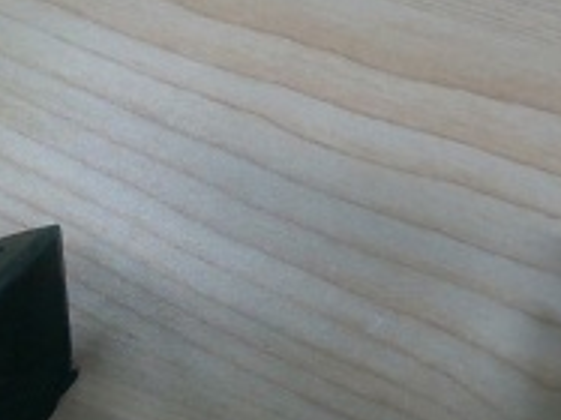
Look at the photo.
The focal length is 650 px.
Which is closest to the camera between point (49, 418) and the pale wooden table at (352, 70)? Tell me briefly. The nearer one is point (49, 418).
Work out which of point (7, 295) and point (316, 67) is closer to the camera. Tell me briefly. That would be point (7, 295).
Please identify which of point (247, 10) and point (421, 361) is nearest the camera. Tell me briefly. Going with point (421, 361).
